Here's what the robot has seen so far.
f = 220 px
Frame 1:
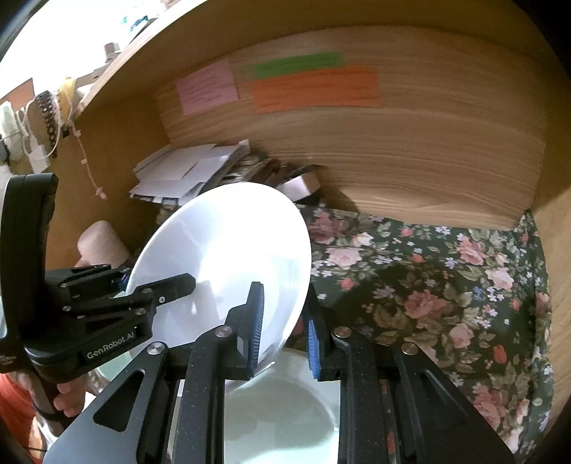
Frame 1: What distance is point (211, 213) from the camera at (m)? 0.171 metres
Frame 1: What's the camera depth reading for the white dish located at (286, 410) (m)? 0.170 metres
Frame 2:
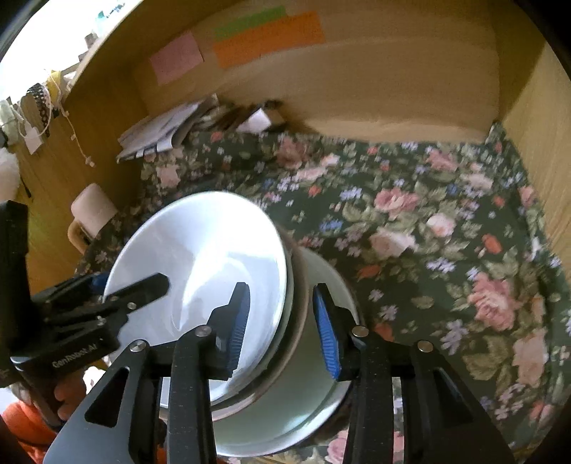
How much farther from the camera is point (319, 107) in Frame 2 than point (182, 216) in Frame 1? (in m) 0.178 metres
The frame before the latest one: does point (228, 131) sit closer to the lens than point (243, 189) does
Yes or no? no
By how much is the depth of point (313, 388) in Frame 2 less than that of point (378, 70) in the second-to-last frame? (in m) 0.103 metres
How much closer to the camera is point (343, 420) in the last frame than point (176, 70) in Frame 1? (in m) 0.178 metres
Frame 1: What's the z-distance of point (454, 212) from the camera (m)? 0.296 metres
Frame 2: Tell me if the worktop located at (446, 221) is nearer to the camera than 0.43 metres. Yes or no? yes
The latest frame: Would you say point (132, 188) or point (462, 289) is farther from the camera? point (132, 188)
